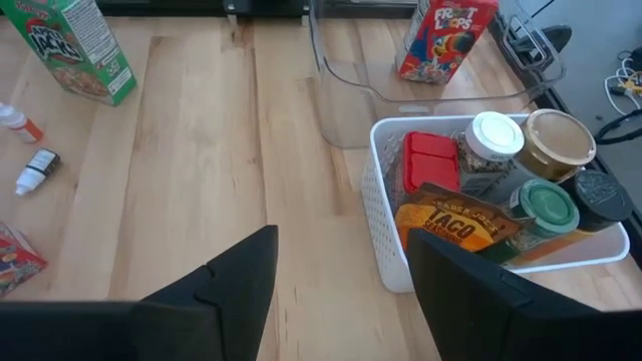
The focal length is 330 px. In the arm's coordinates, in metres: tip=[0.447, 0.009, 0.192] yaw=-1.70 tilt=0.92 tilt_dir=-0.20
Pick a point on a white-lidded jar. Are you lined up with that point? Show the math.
White-lidded jar: at (494, 135)
Spot straight below the gripper: (309, 326)
Offset right in the image ~ 0.141 m
Offset up in the image ~ 0.131 m
Image right, in the arm's axes = (cos(yaw), sin(yaw)) = (cos(-1.70), sin(-1.70)) = (-0.129, -0.992)
Image up, in the arm's axes = (-sin(yaw), cos(yaw)) = (0.992, -0.129)
Move = offset right * image right + offset up * image up = 0.141 * (-0.129, -0.992) + 0.131 * (0.992, -0.129) = (0.112, -0.157) m
Goal = tip + move = (0.447, 0.009) + (0.112, -0.157) = (0.559, -0.148) m
Distance to move = sqrt(0.112**2 + (-0.157)**2) = 0.193 m
Lined up (within 0.02 m)? 0.193 >= 0.02, so no
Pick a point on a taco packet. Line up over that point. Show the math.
Taco packet: at (447, 223)
Spot straight below the gripper: (309, 326)
Offset right in the image ~ 0.101 m
Offset up in the image ~ 0.066 m
Image right, in the arm's axes = (cos(yaw), sin(yaw)) = (cos(-1.70), sin(-1.70)) = (-0.129, -0.992)
Image up, in the arm's axes = (-sin(yaw), cos(yaw)) = (0.992, -0.129)
Move = offset right * image right + offset up * image up = 0.101 * (-0.129, -0.992) + 0.066 * (0.992, -0.129) = (0.052, -0.109) m
Goal = tip + move = (0.447, 0.009) + (0.052, -0.109) = (0.499, -0.100) m
Distance to move = sqrt(0.052**2 + (-0.109)**2) = 0.121 m
Already lined up (within 0.02 m)? 0.121 >= 0.02, so no
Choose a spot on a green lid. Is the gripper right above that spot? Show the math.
Green lid: at (544, 202)
Spot straight below the gripper: (309, 326)
Offset right in the image ~ 0.164 m
Offset up in the image ~ 0.072 m
Image right, in the arm's axes = (cos(yaw), sin(yaw)) = (cos(-1.70), sin(-1.70)) = (-0.129, -0.992)
Image up, in the arm's axes = (-sin(yaw), cos(yaw)) = (0.992, -0.129)
Move = offset right * image right + offset up * image up = 0.164 * (-0.129, -0.992) + 0.072 * (0.992, -0.129) = (0.050, -0.172) m
Goal = tip + move = (0.447, 0.009) + (0.050, -0.172) = (0.497, -0.163) m
Distance to move = sqrt(0.050**2 + (-0.172)**2) = 0.179 m
Lined up (within 0.02 m)? 0.179 >= 0.02, so no
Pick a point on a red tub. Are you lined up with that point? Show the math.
Red tub: at (429, 161)
Spot straight below the gripper: (309, 326)
Offset right in the image ~ 0.094 m
Offset up in the image ~ 0.119 m
Image right, in the arm's axes = (cos(yaw), sin(yaw)) = (cos(-1.70), sin(-1.70)) = (-0.129, -0.992)
Image up, in the arm's axes = (-sin(yaw), cos(yaw)) = (0.992, -0.129)
Move = offset right * image right + offset up * image up = 0.094 * (-0.129, -0.992) + 0.119 * (0.992, -0.129) = (0.106, -0.109) m
Goal = tip + move = (0.447, 0.009) + (0.106, -0.109) = (0.553, -0.100) m
Distance to move = sqrt(0.106**2 + (-0.109)**2) = 0.152 m
Lined up (within 0.02 m)? 0.152 >= 0.02, so no
